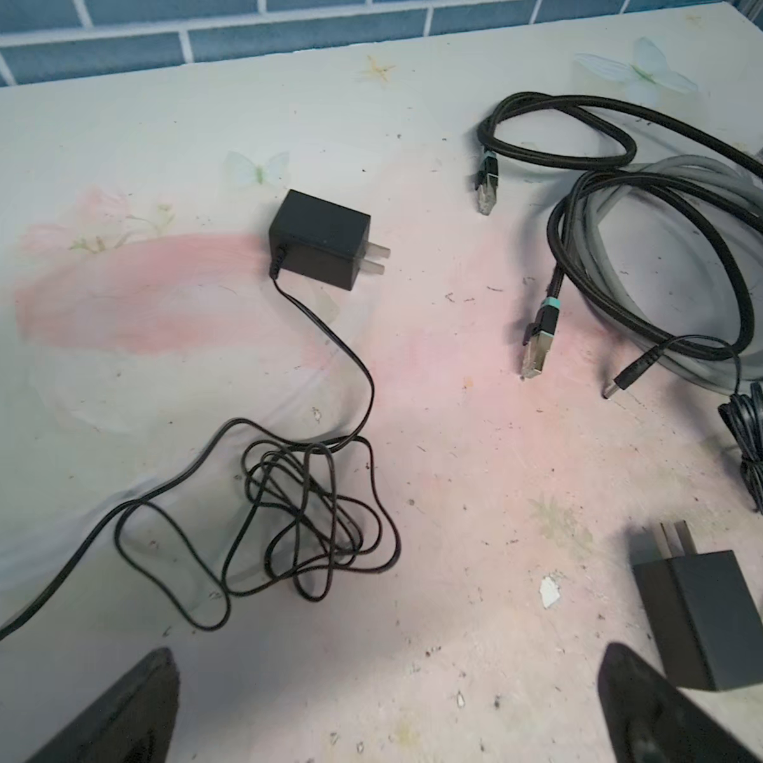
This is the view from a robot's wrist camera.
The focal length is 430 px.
[INFO] the barrel plug seen at column 627, row 383 distance (gripper tips): 21.4 cm.
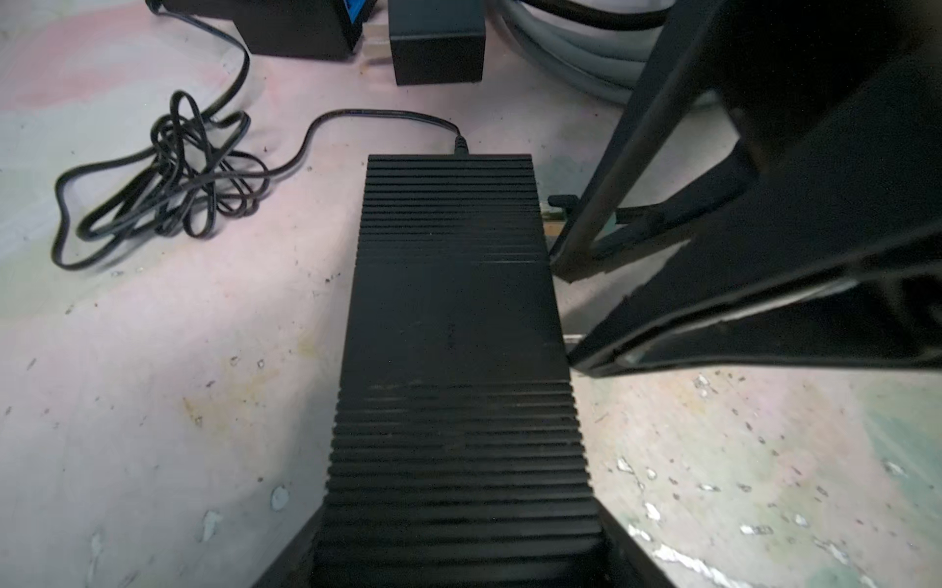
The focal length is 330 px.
[INFO] the black ribbed switch seen at column 459, row 330 distance (gripper tips): 4.8 cm.
